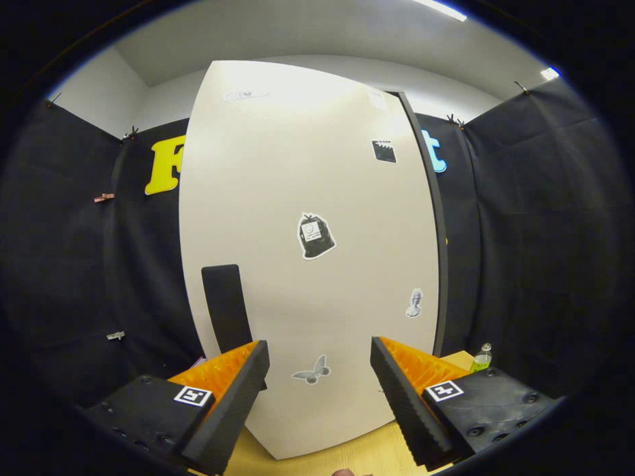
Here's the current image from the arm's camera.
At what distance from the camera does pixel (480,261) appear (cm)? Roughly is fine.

90 cm

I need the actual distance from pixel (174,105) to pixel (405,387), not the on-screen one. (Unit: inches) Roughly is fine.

58 in

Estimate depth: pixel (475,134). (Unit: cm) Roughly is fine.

84 cm

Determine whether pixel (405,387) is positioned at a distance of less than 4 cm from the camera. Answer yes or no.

No

